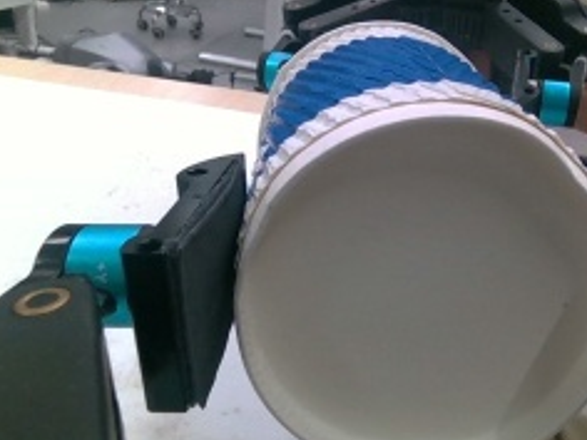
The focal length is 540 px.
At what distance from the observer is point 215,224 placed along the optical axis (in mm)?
85

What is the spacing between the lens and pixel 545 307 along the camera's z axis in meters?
0.078

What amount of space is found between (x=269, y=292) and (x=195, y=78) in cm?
189.1

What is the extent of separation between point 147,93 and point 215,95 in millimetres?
64

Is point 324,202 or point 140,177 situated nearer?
point 324,202

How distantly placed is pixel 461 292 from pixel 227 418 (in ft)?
0.552

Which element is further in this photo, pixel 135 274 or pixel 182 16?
pixel 182 16

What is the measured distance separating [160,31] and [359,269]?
3334mm

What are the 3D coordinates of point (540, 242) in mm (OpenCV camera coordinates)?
(36, 3, 75)

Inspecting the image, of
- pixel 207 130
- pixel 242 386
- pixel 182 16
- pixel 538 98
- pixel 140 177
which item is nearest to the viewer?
pixel 538 98

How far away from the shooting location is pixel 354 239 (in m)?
0.078

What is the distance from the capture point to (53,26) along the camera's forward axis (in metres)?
2.929

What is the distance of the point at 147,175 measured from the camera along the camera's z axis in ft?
1.289

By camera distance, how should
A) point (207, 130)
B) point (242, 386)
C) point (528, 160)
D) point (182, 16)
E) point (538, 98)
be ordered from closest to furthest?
point (528, 160), point (538, 98), point (242, 386), point (207, 130), point (182, 16)

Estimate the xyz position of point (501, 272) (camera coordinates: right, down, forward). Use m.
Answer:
(0.031, 0.008, 0.078)

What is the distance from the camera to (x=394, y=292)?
0.080 m

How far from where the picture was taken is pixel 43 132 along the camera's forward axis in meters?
0.438

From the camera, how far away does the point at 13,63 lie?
0.577 metres

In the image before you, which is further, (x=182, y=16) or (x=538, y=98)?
(x=182, y=16)

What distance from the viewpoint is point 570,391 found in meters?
0.080

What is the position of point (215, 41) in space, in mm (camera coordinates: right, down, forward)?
(-437, -1019, 3087)

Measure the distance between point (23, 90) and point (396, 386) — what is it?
51.5cm
